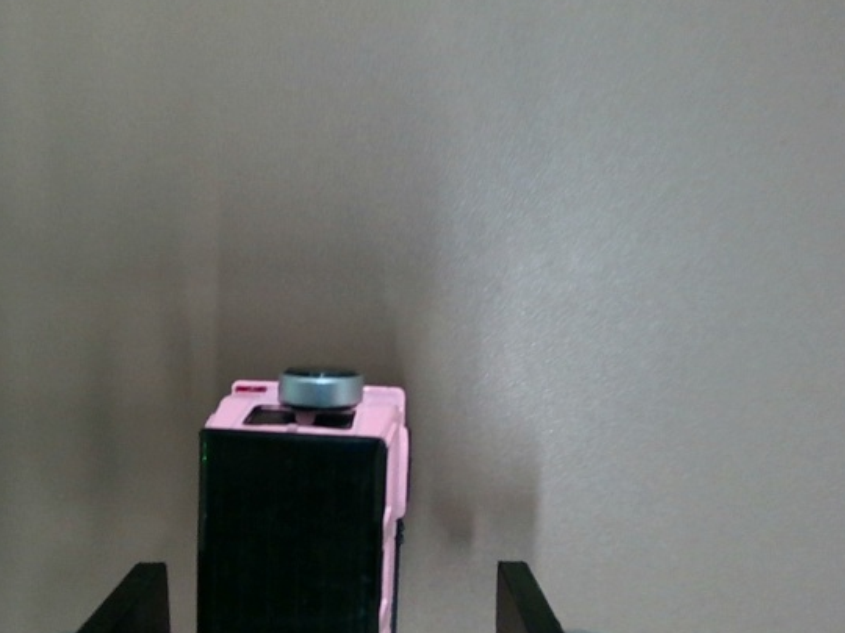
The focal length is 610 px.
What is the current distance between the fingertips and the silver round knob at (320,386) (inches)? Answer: 2.4 inches.
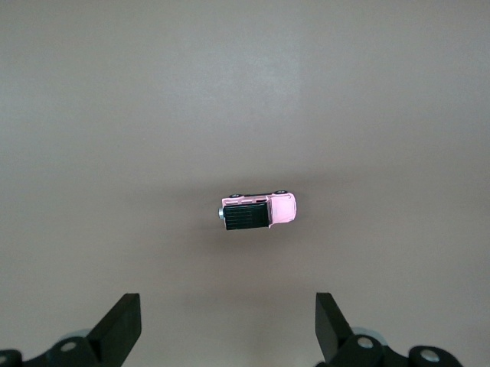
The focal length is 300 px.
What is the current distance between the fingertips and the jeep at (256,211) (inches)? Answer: 11.5 inches.
